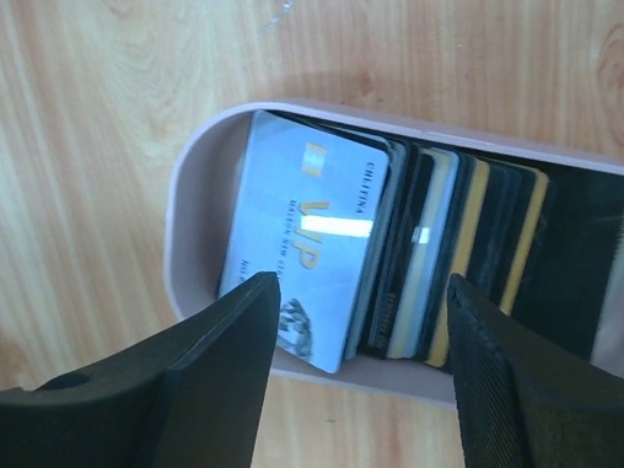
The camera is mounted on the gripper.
3 inches — is the point at (x=177, y=268) closer than that to the camera? (yes/no) no
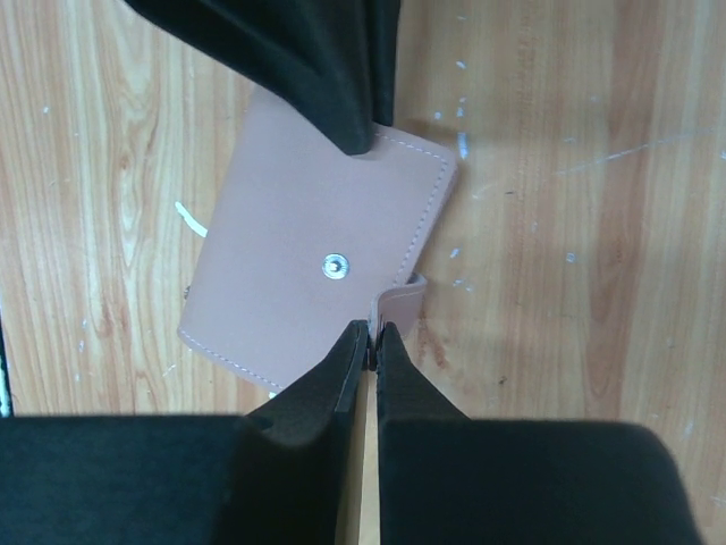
11 inches — is the point at (x=266, y=352) closer than that to the camera? (yes/no) yes
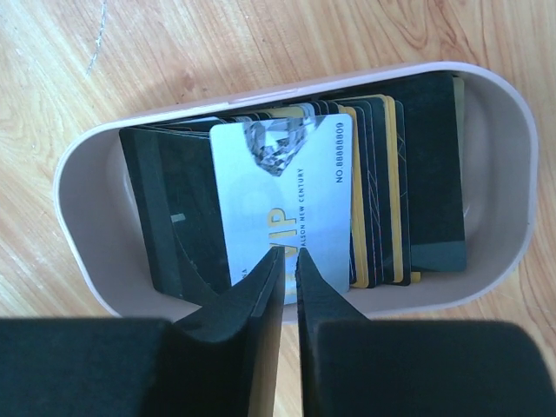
20 inches — is the point at (x=188, y=100) closer than that to the camera? (yes/no) yes
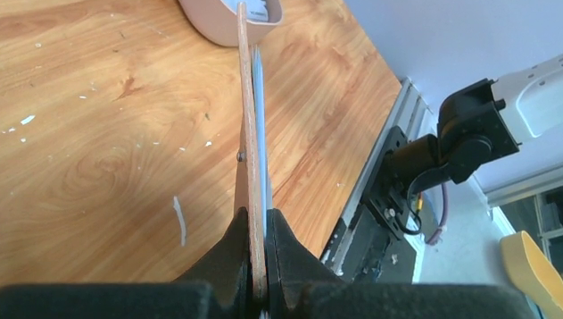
10 inches — is the point at (x=481, y=15) closer than that to the camera? (yes/no) no
